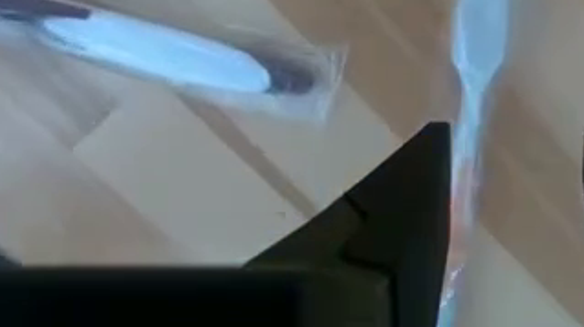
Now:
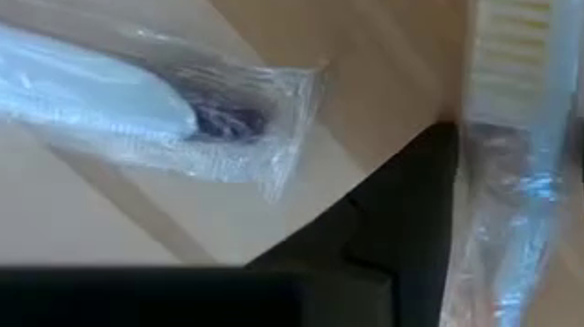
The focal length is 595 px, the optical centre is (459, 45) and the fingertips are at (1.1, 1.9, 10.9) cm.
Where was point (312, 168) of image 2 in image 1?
[341, 108]
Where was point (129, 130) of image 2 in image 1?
[229, 86]
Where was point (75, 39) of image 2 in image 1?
[197, 31]
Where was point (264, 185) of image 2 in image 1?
[313, 119]
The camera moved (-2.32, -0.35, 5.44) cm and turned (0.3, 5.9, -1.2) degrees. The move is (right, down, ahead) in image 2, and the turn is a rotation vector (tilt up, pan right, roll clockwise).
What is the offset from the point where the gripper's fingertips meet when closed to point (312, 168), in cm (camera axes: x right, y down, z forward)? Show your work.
Match in image 1: (341, 108)
Lens distortion: small
With the camera's turn undone = (341, 108) rotated by (-0.3, -5.9, 1.2) degrees = (274, 110)
Disparity in y = 110 − 168 = -58 px
Pixels from centre = 110 − 45 = 65 px
Depth = (focal length × move down − pixels from centre × move ahead) ÷ disparity = (595 × (-0.35) − 65 × 5.44) ÷ (-58) = (-208.25 − 353.6) ÷ (-58) = -561.85 ÷ (-58) = 9.7 cm
Right of the camera = (x − centre x) × depth ÷ focal length = (312 − 459) × 9.7 ÷ 595 = -2.4 cm
Down from the camera = (y − centre y) × depth ÷ focal length = (168 − 45) × 9.7 ÷ 595 = 2.0 cm
Offset = (right, down, depth) − fingertips = (-2.4, 2.0, 9.7) − (1.1, 1.9, 10.9) = (-3.5, 0.1, -1.2) cm
Is that point where the fingertips would close? maybe
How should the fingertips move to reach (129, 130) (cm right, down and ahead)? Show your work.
Match in image 1: (229, 86)
Lens distortion: small
With the camera's turn undone = (229, 86) rotated by (-0.3, -5.9, 1.2) degrees = (154, 85)
Disparity in y = 85 − 130 = -45 px
Pixels from centre = 85 − 45 = 40 px
Depth = (focal length × move down − pixels from centre × move ahead) ÷ disparity = (595 × (-0.35) − 40 × 5.44) ÷ (-45) = (-208.25 − 217.6) ÷ (-45) = -425.85 ÷ (-45) = 9.5 cm
Right of the camera = (x − centre x) × depth ÷ focal length = (129 − 459) × 9.5 ÷ 595 = -5.3 cm
Down from the camera = (y − centre y) × depth ÷ focal length = (130 − 45) × 9.5 ÷ 595 = 1.4 cm
Offset = (right, down, depth) − fingertips = (-5.3, 1.4, 9.5) − (1.1, 1.9, 10.9) = (-6.4, -0.5, -1.4) cm
Is that point where the fingertips would close? no
